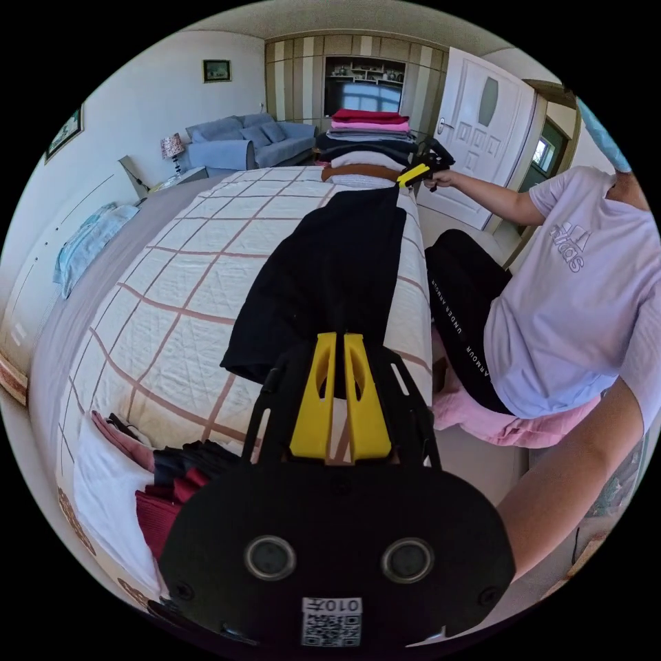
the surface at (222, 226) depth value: 0.518 meters.
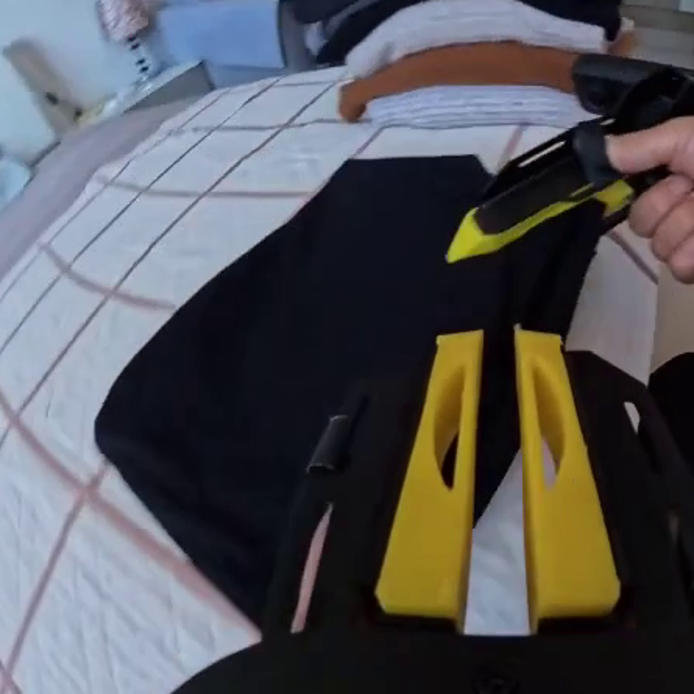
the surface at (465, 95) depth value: 0.466 meters.
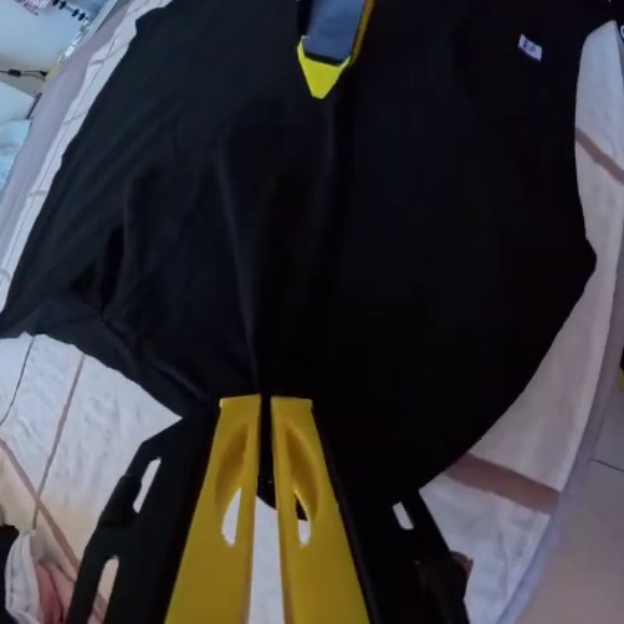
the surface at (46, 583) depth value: 0.225 meters.
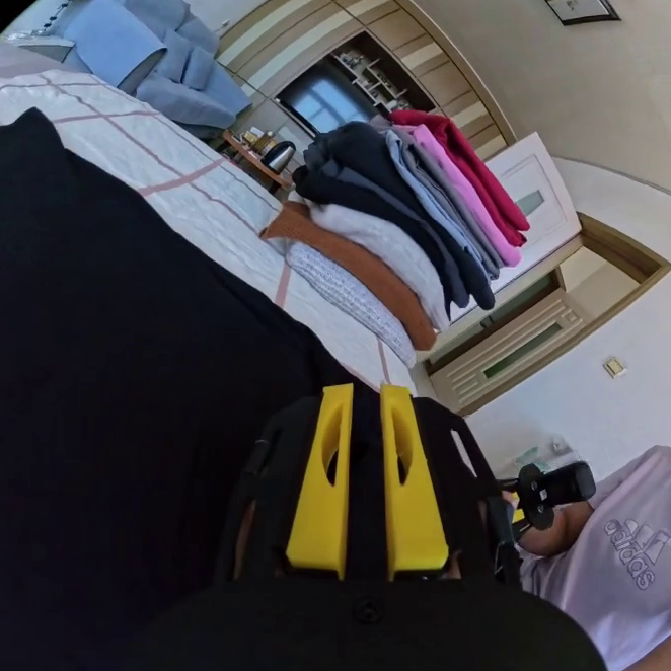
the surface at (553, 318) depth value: 2.930 meters.
